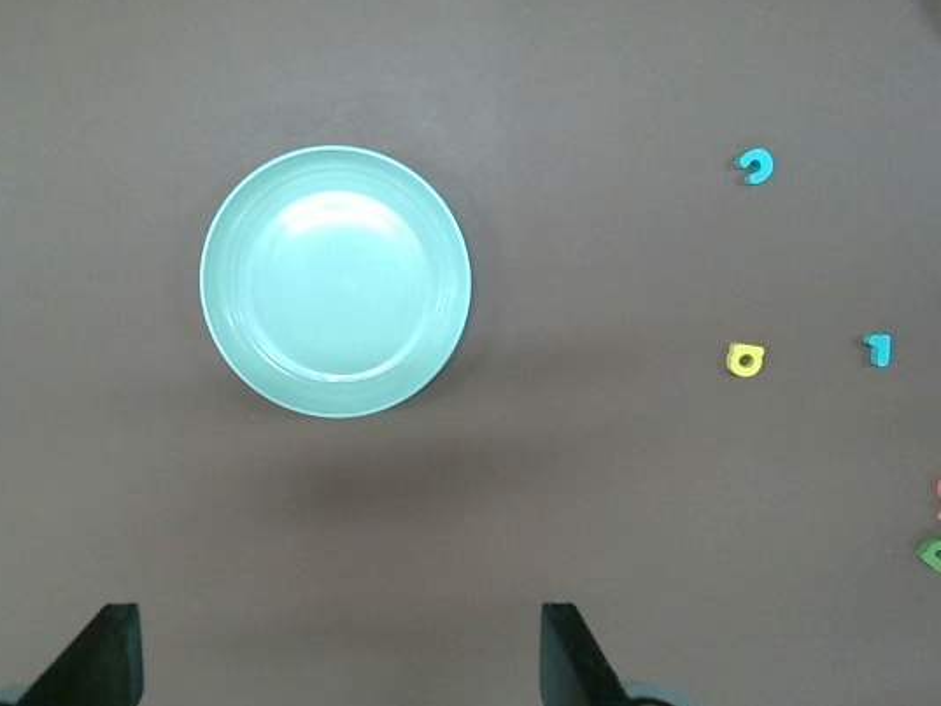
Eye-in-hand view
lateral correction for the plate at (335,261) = left
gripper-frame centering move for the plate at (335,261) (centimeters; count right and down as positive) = -2.8, -10.6
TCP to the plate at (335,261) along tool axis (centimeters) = 35.8
